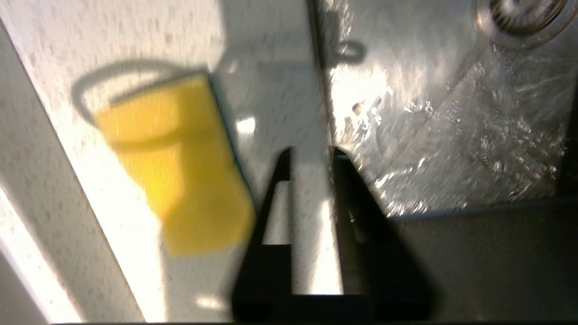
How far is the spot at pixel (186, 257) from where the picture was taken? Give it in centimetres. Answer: 20.5 cm from the camera.
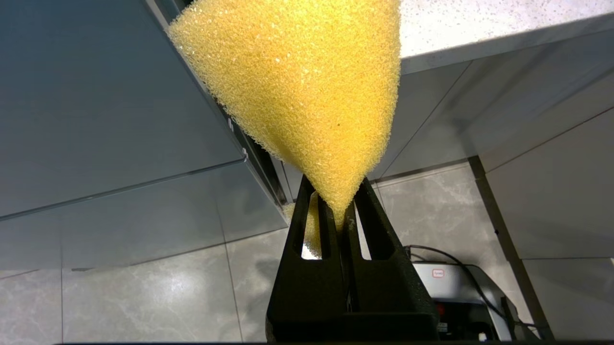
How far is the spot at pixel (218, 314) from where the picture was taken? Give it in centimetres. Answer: 103.4 cm from the camera.
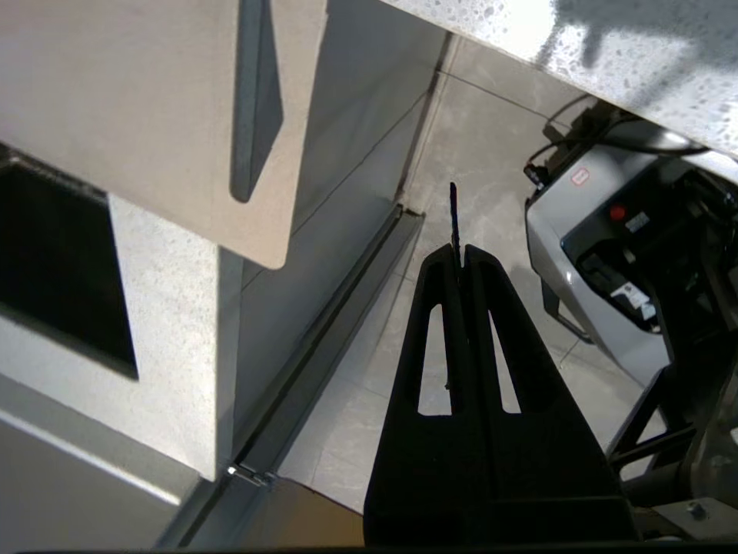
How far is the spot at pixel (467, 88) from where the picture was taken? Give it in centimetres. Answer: 104.1 cm from the camera.
